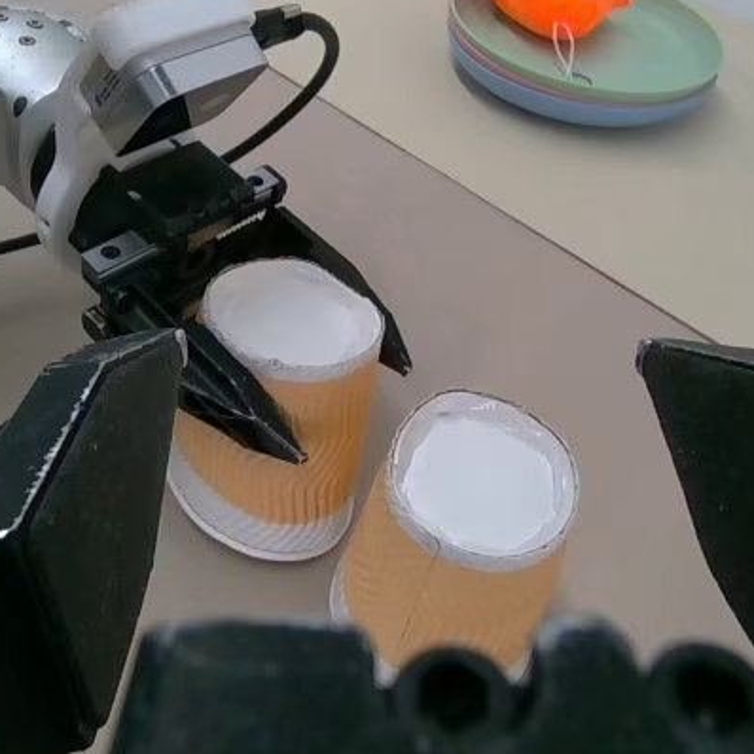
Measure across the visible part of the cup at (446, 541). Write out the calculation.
Physical size ~ 5.5 cm
Edges: (364, 511), (556, 581)
Size in the image = sqrt((556 - 364)**2 + (581 - 511)**2) = 204 px
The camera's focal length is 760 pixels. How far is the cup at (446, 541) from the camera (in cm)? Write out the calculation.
Depth = focal length * physical size / size in the image = 760 * 5.5 / 204 = 20.5 cm
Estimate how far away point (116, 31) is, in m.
0.204
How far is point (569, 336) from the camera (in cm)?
35.7
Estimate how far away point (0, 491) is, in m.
0.060
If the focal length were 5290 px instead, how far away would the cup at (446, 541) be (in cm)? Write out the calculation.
Depth = focal length * physical size / size in the image = 5290 * 5.5 / 204 = 142.6 cm
